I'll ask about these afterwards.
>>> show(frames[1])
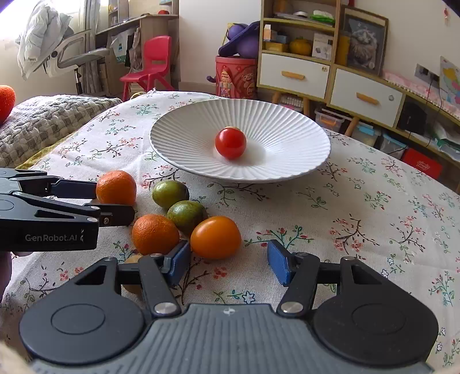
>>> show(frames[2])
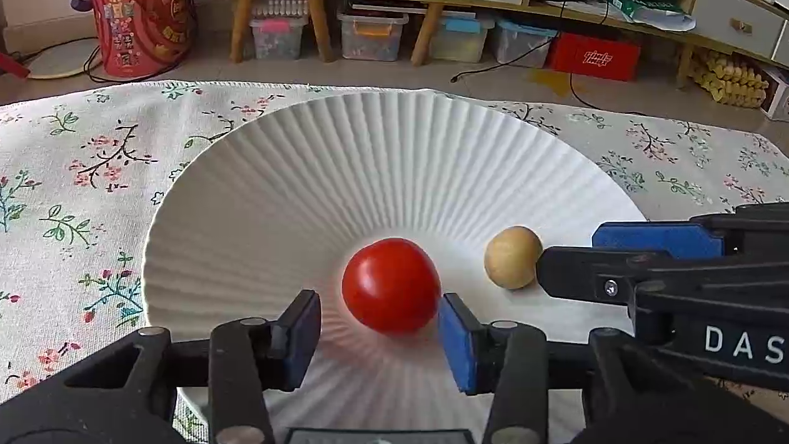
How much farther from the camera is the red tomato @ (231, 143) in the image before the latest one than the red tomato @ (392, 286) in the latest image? 68 mm
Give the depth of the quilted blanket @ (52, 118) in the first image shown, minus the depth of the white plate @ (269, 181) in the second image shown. 89 mm
